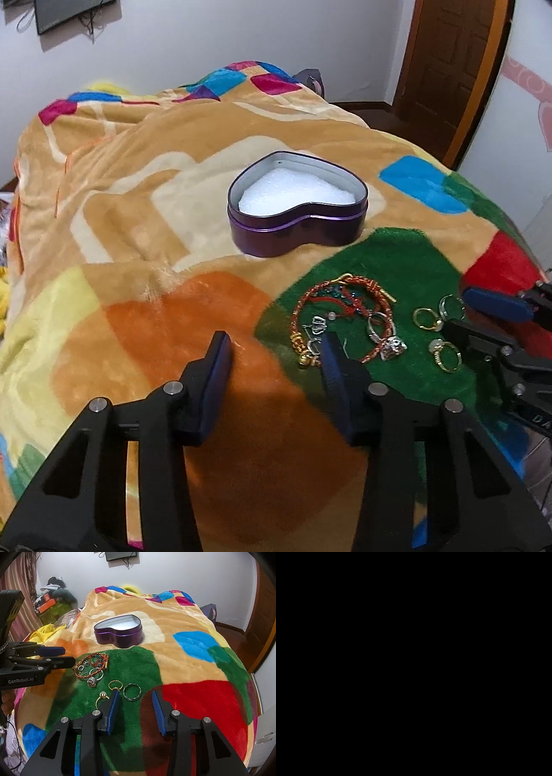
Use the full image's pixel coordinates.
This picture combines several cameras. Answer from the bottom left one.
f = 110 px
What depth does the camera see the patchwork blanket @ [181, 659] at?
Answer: 15.1 cm.
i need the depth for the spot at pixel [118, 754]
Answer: 7.5 cm.
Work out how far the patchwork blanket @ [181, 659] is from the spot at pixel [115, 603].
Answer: 30.5 cm.
